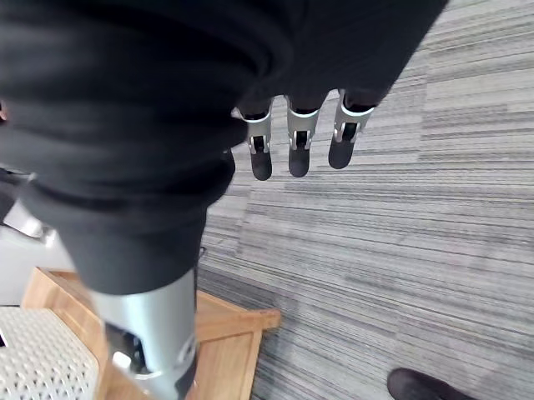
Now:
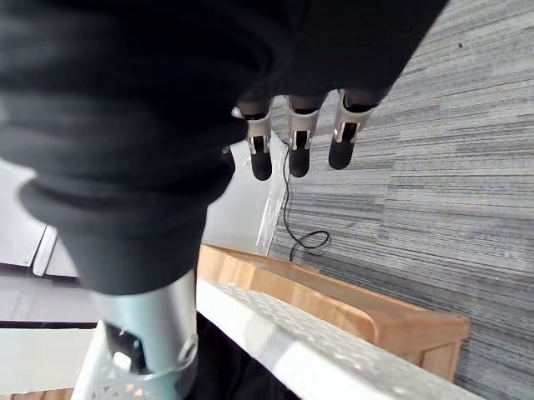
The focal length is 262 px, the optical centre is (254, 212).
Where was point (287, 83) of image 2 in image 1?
on the gripper
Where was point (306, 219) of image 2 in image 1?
hidden
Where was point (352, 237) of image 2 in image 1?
[220, 252]
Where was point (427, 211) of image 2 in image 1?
[265, 232]
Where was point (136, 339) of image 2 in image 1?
on the gripper
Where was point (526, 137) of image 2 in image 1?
[322, 180]
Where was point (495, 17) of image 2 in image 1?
hidden
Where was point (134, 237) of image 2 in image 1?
on the gripper
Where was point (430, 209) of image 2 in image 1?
[267, 230]
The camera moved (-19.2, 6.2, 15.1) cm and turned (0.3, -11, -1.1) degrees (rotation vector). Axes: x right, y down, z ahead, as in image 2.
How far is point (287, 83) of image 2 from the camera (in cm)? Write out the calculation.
Match in image 1: it moves with the camera, so can't triangulate
Depth ~ 7.8 cm
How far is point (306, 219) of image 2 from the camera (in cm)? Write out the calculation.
Match in image 1: hidden, so can't triangulate
Depth ~ 76.9 cm
